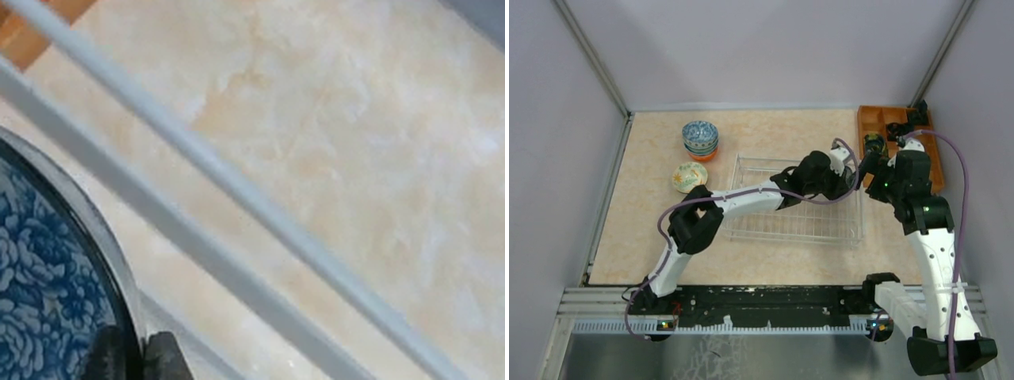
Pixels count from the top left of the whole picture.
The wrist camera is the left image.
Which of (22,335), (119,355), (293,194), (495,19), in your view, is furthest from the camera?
(495,19)

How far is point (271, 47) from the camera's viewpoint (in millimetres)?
353

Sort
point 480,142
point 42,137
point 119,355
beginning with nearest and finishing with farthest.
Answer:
point 119,355 < point 42,137 < point 480,142

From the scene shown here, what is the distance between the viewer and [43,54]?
29.3 centimetres

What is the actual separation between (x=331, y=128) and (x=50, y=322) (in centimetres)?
22.5

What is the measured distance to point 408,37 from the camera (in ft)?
1.31

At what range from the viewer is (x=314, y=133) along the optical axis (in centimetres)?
34.7

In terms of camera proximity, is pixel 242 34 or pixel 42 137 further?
pixel 242 34

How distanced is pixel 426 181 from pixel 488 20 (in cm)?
14.3

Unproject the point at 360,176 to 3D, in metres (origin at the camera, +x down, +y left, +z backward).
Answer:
(-0.006, -0.051, -0.351)

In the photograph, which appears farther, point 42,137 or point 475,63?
point 475,63

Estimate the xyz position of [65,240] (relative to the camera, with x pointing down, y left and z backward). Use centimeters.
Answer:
(1.1, 4.0, -14.7)

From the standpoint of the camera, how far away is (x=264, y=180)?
12.76 inches

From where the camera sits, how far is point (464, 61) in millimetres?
413

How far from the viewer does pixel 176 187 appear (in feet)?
0.99

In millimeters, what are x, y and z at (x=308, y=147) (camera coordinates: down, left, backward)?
(-19, -25, -342)

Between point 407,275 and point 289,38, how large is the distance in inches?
5.04

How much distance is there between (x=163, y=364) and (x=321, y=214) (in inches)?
8.67

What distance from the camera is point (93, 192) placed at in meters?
0.28

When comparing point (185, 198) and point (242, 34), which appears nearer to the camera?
point (185, 198)

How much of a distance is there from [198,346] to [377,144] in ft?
0.47

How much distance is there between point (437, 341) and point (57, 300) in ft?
0.76

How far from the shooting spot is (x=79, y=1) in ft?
0.94
